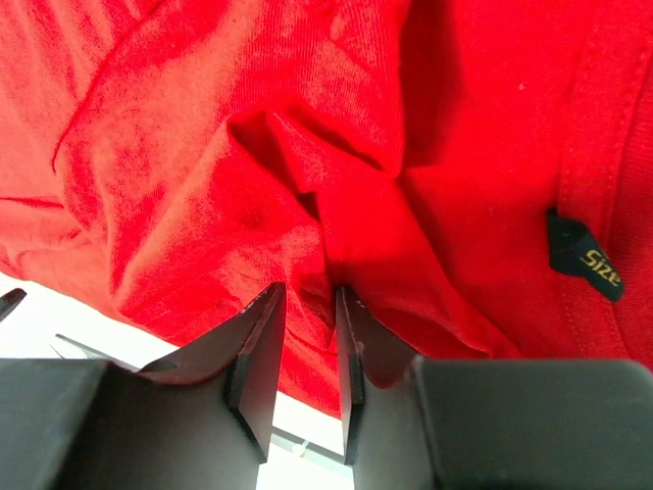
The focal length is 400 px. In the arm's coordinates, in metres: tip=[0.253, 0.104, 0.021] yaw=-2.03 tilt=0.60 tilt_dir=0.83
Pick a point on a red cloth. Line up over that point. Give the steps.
Red cloth: pixel (202, 150)
Going straight down, the gripper lands at: (309, 295)
Gap right in the image ~ -0.044 m
Gap up in the image ~ 0.046 m
Image right, in the arm's axes = (cos(yaw), sin(yaw)) = (cos(-2.03), sin(-2.03)) = (-0.443, -0.896)
Image up, in the arm's axes = (-sin(yaw), cos(yaw)) = (0.896, -0.443)
Move = gap right * image right + gap up * image up = -0.044 * (-0.443, -0.896) + 0.046 * (0.896, -0.443) = (0.061, 0.019) m
New position = tip + move = (0.253, 0.104) + (0.061, 0.019) = (0.314, 0.123) m
Distance to move = sqrt(0.061**2 + 0.019**2) = 0.064 m
Lined up to begin with (within 0.02 m)? 0.064 >= 0.02, so no
